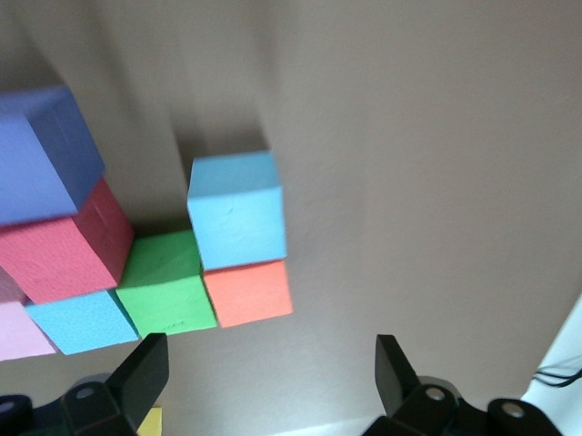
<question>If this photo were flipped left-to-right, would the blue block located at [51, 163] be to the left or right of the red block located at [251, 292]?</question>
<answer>right</answer>
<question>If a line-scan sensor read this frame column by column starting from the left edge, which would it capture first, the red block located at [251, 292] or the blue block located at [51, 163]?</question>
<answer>the blue block</answer>
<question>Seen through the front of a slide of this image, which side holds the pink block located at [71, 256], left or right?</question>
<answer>left</answer>
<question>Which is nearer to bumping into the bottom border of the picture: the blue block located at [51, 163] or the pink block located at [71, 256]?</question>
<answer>the pink block</answer>
